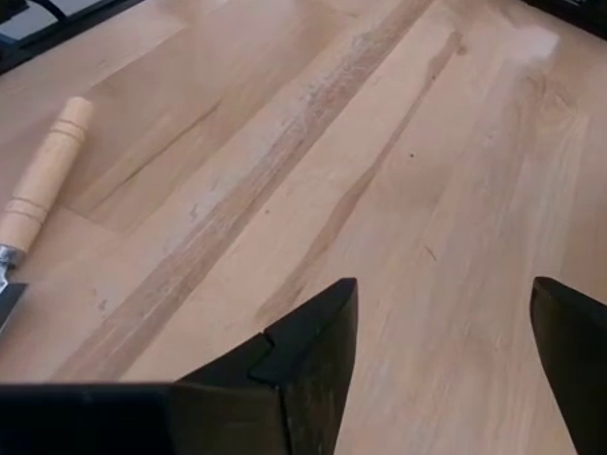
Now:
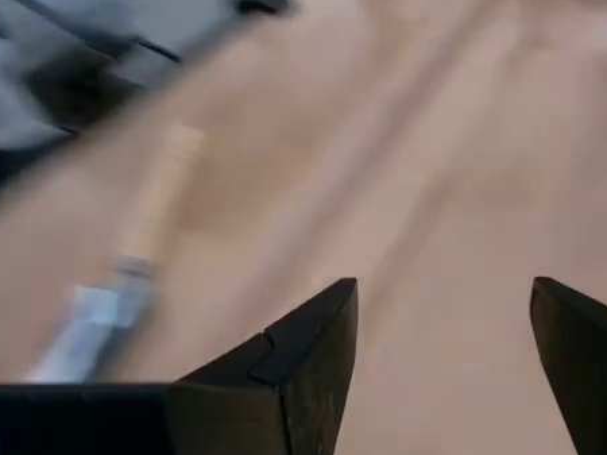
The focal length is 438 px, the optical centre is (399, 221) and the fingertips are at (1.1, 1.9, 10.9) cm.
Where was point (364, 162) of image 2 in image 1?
[284, 153]
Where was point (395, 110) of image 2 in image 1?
[318, 101]
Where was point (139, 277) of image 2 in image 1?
[16, 269]
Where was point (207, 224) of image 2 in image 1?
[97, 210]
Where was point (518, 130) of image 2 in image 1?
[437, 132]
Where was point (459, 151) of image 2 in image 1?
[381, 150]
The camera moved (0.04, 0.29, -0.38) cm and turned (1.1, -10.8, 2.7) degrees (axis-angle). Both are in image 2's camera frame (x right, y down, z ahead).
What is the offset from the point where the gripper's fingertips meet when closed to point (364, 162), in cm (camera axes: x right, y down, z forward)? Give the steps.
Same point in image 1: (284, 153)
Lens distortion: small
Corrected for the turn = (284, 153) rotated by (-1.1, 10.8, -2.7) degrees = (366, 167)
Parallax in y = 167 − 162 = 5 px, too small to triangulate
Estimated depth ≈ 30.0 cm
Right of the camera = (x − centre x) × depth ÷ focal length = (364 − 399) × 30.0 ÷ 438 = -2.4 cm
Down from the camera = (y − centre y) × depth ÷ focal length = (162 − 221) × 30.0 ÷ 438 = -4.0 cm
Offset = (right, down, depth) − fingertips = (-2.4, -4.0, 30.0) − (1.1, 1.9, 10.9) = (-3.5, -5.9, 19.1) cm
Between the fingers? no
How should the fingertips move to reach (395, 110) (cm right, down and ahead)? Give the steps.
Same point in image 1: (318, 101)
Lens distortion: small
Corrected for the turn = (318, 101) rotated by (-1.1, 10.8, -2.7) degrees = (396, 114)
Parallax in y = 114 − 110 = 4 px, too small to triangulate
Estimated depth ≈ 33.5 cm
Right of the camera = (x − centre x) × depth ÷ focal length = (395 − 399) × 33.5 ÷ 438 = -0.3 cm
Down from the camera = (y − centre y) × depth ÷ focal length = (110 − 221) × 33.5 ÷ 438 = -8.5 cm
Offset = (right, down, depth) − fingertips = (-0.3, -8.5, 33.5) − (1.1, 1.9, 10.9) = (-1.4, -10.4, 22.6) cm
Between the fingers? no
